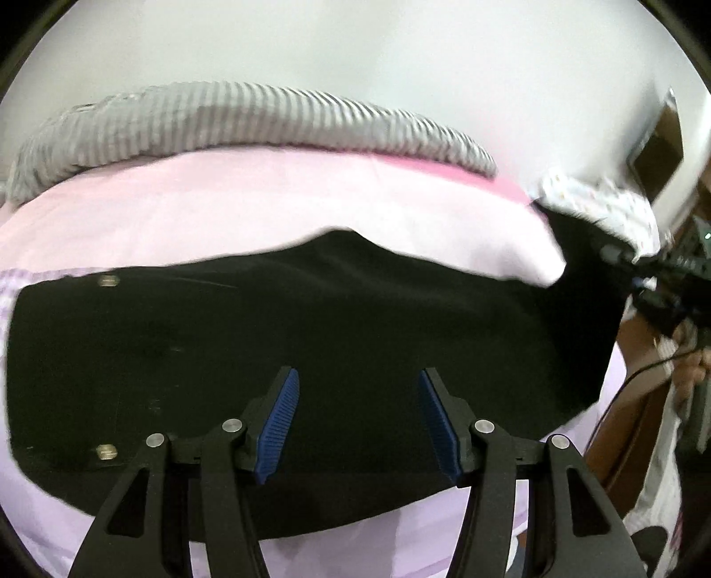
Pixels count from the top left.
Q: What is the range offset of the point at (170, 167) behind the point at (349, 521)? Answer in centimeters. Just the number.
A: 13.9
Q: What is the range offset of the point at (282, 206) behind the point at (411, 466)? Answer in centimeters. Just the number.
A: 12.3
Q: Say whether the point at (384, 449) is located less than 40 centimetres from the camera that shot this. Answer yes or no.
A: yes
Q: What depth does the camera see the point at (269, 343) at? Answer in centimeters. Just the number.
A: 17.9
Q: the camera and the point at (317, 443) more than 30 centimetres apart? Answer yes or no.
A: no
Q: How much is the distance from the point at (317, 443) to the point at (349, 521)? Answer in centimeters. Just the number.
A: 5.8
